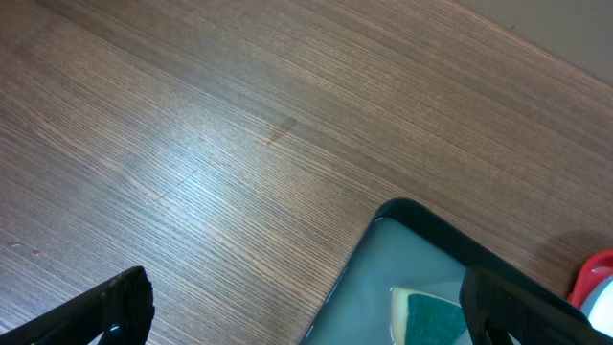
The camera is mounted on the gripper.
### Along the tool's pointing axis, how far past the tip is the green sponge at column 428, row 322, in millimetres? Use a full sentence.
In the gripper's forward direction, the gap from the tips to the green sponge at column 428, row 322 measures 84 mm.

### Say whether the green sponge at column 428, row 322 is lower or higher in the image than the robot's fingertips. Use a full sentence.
The green sponge at column 428, row 322 is lower in the image.

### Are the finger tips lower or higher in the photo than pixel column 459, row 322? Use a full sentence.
The finger tips are higher in the photo.

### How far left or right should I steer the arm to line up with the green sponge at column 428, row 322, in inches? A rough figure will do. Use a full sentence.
The left/right displacement of the green sponge at column 428, row 322 relative to the tool tip is 4 in to the right.

